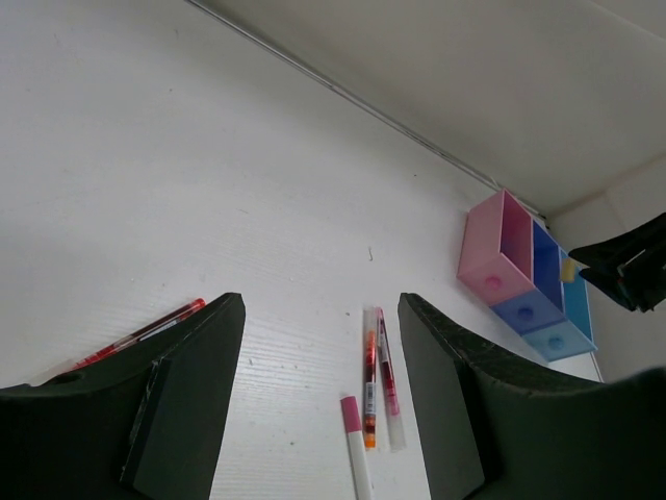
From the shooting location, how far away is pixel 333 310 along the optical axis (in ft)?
1.347

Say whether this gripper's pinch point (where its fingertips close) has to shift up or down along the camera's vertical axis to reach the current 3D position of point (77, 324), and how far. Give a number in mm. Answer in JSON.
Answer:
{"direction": "down", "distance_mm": 29}

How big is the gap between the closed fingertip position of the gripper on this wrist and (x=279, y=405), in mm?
213

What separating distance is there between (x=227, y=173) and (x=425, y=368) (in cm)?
34.5

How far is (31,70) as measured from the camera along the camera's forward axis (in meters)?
0.328

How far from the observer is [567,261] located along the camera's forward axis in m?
0.600

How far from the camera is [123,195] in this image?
328mm

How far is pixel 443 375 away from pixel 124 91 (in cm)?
40.2

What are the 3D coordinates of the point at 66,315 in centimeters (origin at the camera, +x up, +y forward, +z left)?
(-3.9, 26.6, 17.8)

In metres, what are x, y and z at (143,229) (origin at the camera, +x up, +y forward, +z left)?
(0.021, 0.325, 0.155)

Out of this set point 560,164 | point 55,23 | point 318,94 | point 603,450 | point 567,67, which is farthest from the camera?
point 560,164

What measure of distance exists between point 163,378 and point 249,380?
256mm

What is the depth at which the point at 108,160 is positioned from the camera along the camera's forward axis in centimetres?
33.3

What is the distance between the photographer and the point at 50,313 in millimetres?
261

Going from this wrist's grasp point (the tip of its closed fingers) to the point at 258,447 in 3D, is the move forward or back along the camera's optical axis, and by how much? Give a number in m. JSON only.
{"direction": "forward", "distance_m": 0.156}

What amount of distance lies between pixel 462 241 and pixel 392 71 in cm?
28.5

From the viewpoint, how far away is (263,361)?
33.9 centimetres

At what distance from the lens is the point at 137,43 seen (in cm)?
41.1

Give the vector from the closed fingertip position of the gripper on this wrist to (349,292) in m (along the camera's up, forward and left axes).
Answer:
(-0.022, 0.286, -0.020)

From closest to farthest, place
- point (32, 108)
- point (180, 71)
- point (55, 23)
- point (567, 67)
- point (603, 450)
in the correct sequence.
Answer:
point (603, 450)
point (32, 108)
point (55, 23)
point (180, 71)
point (567, 67)

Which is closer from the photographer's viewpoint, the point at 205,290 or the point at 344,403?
the point at 205,290

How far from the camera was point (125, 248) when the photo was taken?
0.310m

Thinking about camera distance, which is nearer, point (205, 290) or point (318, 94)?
point (205, 290)

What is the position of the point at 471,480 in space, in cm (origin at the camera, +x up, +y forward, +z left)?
(-4.1, 7.4, -2.5)

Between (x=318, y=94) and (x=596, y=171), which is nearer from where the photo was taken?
(x=318, y=94)

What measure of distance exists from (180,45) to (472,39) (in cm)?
40.0

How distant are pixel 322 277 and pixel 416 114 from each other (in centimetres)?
41.4
